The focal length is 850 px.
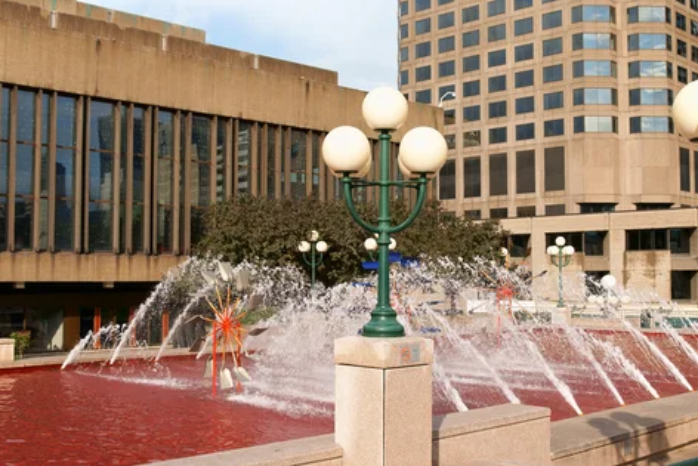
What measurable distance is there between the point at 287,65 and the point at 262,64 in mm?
1736

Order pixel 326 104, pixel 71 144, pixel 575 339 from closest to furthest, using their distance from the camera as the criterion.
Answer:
pixel 575 339 < pixel 71 144 < pixel 326 104

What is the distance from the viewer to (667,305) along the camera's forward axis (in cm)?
5058

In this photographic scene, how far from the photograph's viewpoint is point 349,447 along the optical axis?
8.86 m

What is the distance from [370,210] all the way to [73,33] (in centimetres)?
1425

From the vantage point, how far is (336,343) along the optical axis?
917cm

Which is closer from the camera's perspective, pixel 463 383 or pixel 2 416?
pixel 2 416

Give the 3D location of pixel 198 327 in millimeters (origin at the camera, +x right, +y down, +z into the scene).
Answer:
(-6170, 3895, 35366)

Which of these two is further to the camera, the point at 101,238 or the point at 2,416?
the point at 101,238

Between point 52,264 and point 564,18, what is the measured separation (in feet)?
192

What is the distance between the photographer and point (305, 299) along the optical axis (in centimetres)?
3517

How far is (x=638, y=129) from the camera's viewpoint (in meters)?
75.7

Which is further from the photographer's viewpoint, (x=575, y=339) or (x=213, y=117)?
(x=213, y=117)

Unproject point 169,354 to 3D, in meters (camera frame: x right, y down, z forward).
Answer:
(-5.43, 3.67, 26.04)

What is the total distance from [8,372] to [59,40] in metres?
16.8

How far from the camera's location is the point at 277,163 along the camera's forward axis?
140 feet

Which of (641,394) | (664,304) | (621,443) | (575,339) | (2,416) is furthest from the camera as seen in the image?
(664,304)

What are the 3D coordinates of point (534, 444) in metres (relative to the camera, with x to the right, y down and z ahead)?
(2.38, 2.72, 10.87)

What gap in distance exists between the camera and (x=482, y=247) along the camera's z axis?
47428 mm

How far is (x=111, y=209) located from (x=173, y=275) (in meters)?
3.86

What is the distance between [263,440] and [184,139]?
91.3 feet

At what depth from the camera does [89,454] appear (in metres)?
11.8

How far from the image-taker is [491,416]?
35.2 feet
